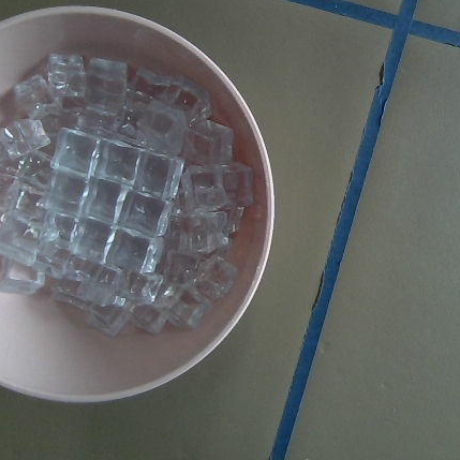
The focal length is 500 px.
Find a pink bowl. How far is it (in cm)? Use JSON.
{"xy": [29, 344], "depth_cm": 29.0}
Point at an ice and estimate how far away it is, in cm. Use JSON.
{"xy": [17, 278], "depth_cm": 30.2}
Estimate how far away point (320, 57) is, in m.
0.339
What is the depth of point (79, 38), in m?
0.275
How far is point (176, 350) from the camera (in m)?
0.285
